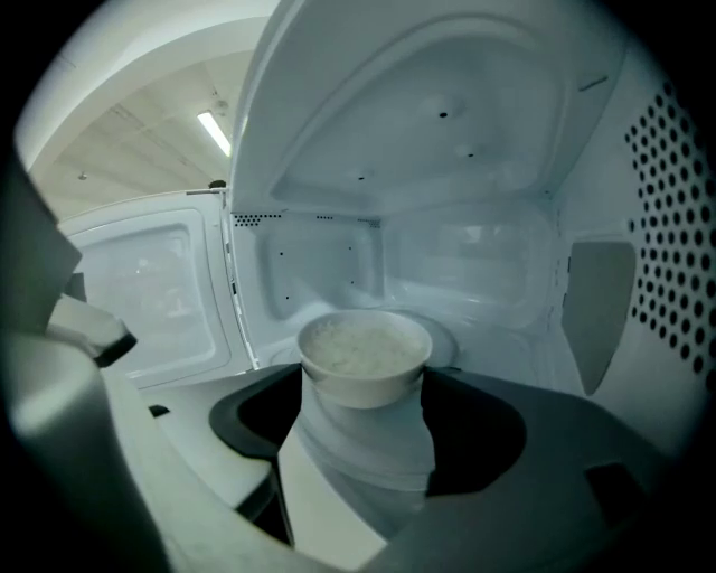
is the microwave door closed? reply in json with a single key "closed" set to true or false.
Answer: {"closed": false}
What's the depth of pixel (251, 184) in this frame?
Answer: 10.3 centimeters.
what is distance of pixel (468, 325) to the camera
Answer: 21.0 centimeters.
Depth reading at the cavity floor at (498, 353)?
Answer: 14.5 centimeters.
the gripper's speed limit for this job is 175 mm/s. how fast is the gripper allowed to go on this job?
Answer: it's allowed to go up to 175 mm/s.
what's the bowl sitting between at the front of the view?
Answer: the two black gripper fingertips
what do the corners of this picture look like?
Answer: they're black, since the fisheye view only fills a rounded area.
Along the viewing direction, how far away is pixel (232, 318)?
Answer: 17.6 centimeters.
